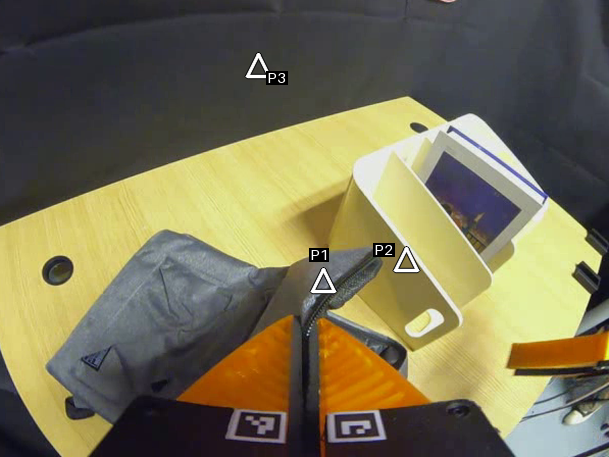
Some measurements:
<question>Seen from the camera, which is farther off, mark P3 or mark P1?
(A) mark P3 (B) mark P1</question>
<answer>A</answer>
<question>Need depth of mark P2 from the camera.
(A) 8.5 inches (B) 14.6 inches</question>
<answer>B</answer>
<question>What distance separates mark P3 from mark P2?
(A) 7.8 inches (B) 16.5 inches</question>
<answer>B</answer>
